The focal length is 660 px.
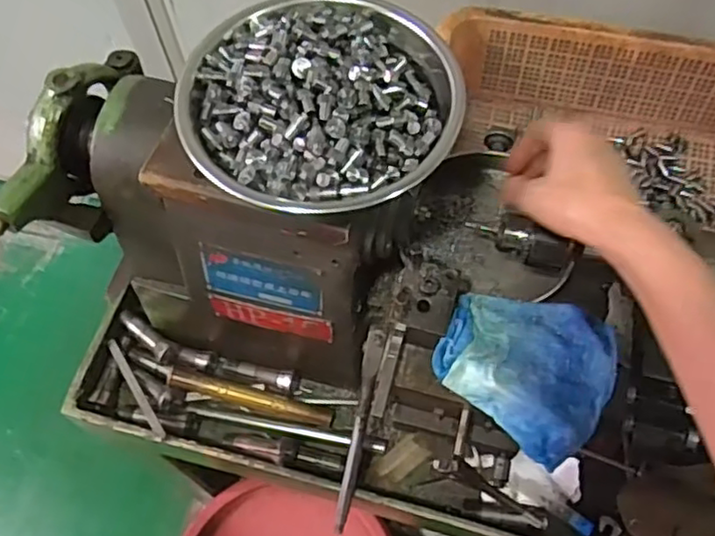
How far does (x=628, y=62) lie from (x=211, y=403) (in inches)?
22.27

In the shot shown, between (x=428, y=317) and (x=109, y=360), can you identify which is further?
(x=109, y=360)

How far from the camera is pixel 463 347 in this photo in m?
0.430

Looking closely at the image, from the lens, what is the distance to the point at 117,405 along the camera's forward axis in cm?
66.4

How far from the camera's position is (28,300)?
1464mm

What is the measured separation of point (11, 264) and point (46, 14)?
1.843ft

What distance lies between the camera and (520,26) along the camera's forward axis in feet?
2.352

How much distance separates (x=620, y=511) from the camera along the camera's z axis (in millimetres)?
565

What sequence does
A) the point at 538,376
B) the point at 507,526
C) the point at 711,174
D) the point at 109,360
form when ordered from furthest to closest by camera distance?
the point at 711,174
the point at 109,360
the point at 507,526
the point at 538,376

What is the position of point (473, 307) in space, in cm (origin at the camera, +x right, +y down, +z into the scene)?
(8.1, 2.8, 46.3)

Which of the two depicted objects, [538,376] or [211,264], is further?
[211,264]

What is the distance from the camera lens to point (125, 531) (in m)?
1.227

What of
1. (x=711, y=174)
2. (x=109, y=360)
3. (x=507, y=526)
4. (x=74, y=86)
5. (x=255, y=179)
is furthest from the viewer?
(x=711, y=174)

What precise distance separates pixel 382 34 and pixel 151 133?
18.3 centimetres

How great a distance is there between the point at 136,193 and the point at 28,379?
40.87 inches

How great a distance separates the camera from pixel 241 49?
42.2 centimetres

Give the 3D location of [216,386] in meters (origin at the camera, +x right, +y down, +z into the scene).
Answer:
(-0.135, 0.114, 0.636)

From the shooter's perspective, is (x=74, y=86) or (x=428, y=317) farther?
(x=74, y=86)

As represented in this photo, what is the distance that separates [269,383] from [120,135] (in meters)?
0.286

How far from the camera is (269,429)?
2.174 ft

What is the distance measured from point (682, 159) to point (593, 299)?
28.1cm

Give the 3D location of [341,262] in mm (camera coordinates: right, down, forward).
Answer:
(-12, -4, 486)

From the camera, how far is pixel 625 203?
14.81 inches
